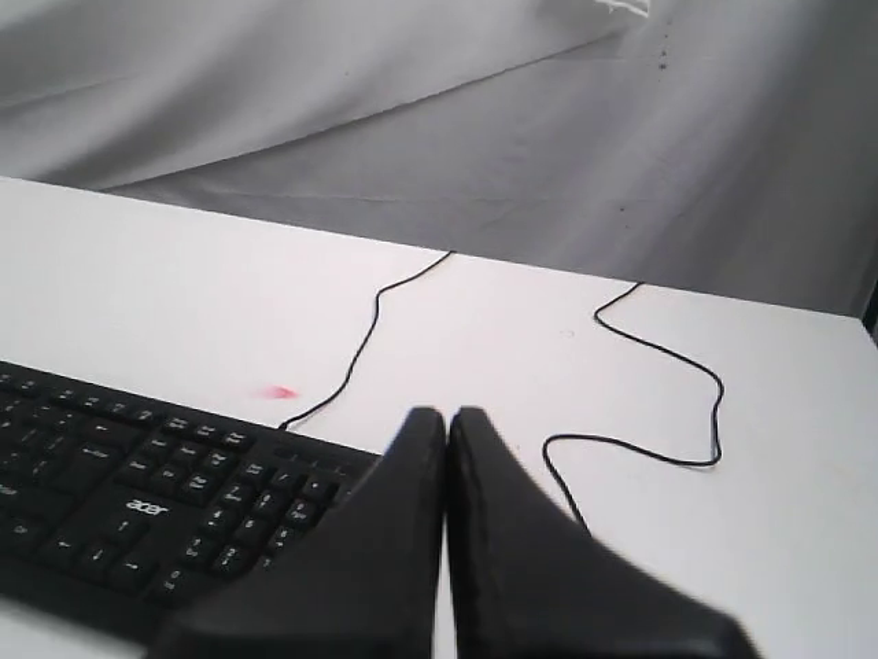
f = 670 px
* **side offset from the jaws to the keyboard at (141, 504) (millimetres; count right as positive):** -159
